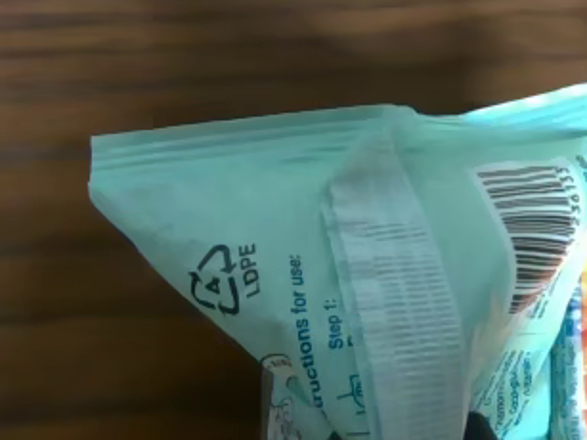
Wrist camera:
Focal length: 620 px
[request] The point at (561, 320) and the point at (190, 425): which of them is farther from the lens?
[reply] the point at (190, 425)
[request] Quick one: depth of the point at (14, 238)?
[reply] approximately 5 in
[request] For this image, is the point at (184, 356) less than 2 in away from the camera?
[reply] nope
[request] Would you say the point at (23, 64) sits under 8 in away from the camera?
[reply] yep
